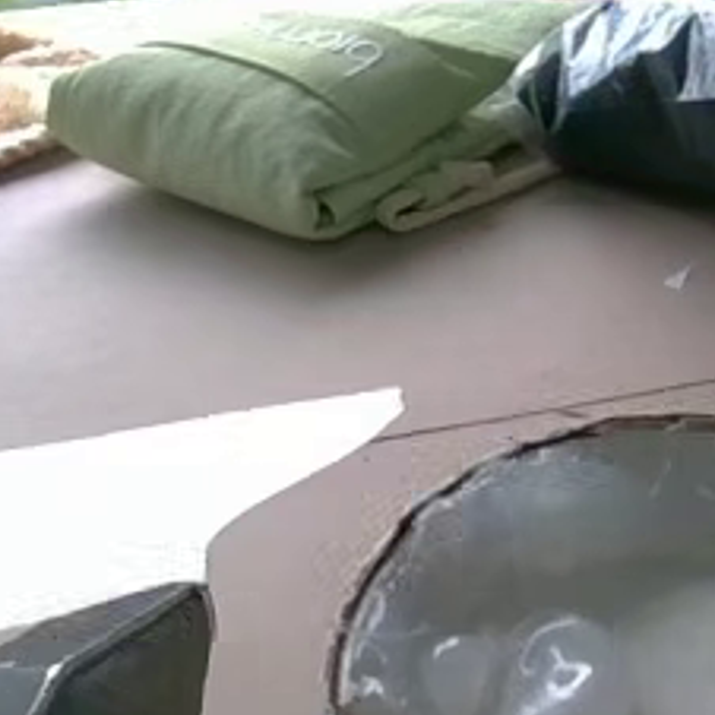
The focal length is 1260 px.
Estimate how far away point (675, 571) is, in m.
0.082
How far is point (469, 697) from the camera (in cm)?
7.6
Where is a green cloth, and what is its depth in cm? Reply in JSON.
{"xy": [311, 128], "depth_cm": 31.0}
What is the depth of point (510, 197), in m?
0.348
